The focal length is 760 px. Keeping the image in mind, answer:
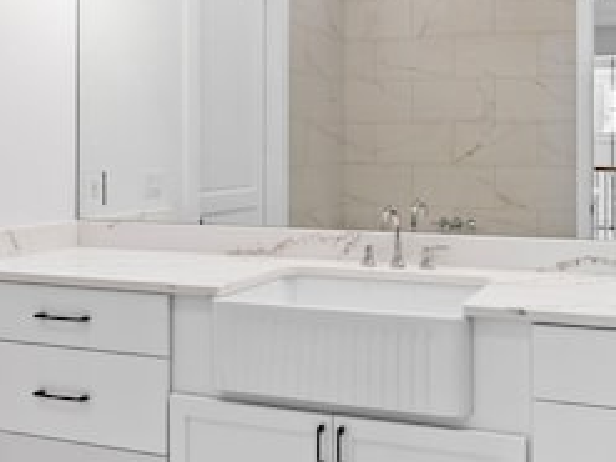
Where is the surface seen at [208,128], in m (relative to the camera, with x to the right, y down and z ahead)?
(-0.33, -0.36, 2.69)

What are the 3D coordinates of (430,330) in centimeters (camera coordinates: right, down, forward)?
(29, 23, 176)

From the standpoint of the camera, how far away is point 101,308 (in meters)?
2.24

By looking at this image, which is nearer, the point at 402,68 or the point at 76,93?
the point at 402,68

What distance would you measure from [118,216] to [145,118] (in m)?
0.36

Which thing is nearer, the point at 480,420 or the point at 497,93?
the point at 480,420

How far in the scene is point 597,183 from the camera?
6.90 ft

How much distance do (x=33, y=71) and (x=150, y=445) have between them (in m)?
1.31

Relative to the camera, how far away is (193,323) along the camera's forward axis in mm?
2109

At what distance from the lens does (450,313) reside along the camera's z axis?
209cm

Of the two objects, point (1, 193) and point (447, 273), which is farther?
point (1, 193)

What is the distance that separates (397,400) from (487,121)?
2.98 feet

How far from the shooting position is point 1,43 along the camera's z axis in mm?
2576

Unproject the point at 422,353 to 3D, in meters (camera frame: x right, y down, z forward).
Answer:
(0.27, 0.28, 1.77)

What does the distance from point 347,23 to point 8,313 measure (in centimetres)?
132

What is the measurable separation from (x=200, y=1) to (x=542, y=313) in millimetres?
1660

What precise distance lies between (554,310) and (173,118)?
1.59 meters

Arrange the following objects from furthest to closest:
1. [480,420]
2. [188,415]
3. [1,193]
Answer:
[1,193], [188,415], [480,420]

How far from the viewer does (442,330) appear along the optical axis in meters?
1.75

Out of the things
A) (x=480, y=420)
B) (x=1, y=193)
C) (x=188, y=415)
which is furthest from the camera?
(x=1, y=193)

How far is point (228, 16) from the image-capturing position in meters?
2.63

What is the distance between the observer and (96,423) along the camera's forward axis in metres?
2.27

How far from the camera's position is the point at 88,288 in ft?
7.41
